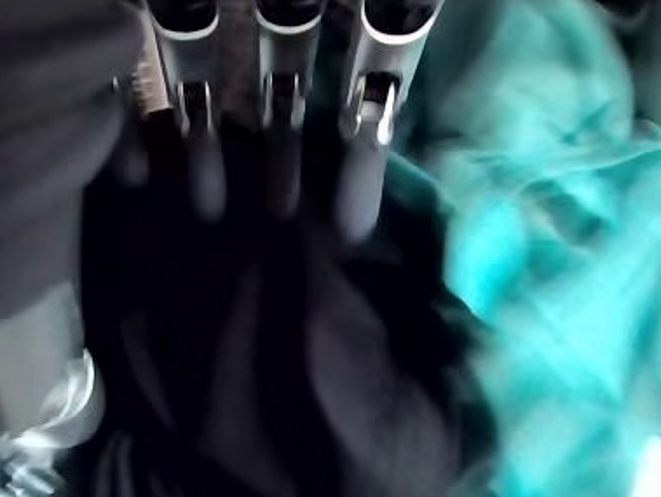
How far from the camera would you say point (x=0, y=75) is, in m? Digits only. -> 0.059
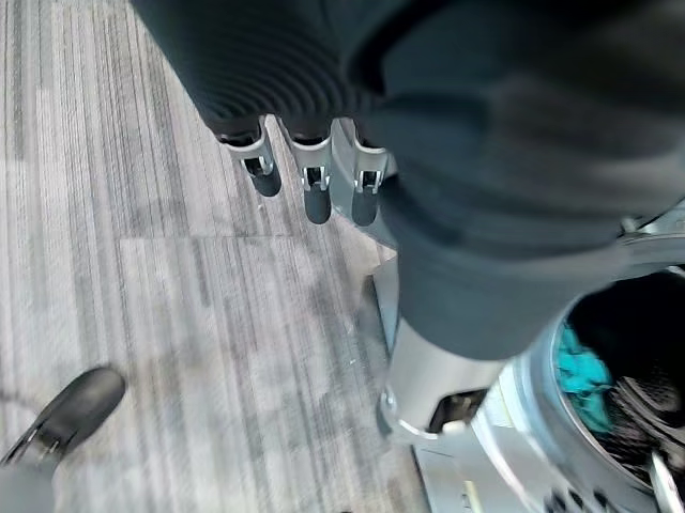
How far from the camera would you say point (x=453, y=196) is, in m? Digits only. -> 0.067
